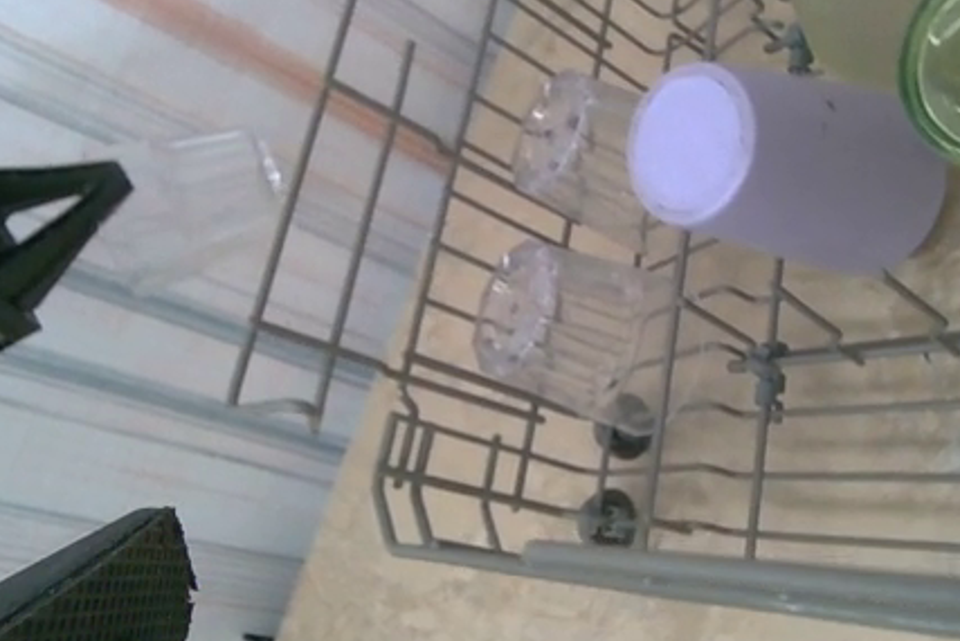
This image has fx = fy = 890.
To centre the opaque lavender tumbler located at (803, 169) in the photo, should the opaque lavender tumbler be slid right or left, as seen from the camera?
left
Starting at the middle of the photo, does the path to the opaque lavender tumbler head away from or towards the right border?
towards
